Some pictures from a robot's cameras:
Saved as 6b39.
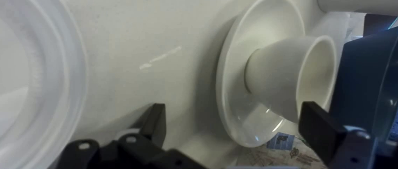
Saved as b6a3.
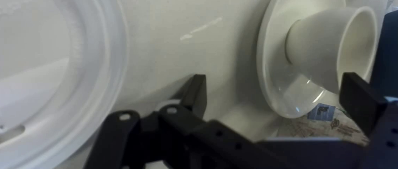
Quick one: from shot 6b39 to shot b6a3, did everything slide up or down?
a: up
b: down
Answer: a
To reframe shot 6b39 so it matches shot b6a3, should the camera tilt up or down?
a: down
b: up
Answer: a
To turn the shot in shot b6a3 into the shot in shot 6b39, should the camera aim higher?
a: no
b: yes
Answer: b
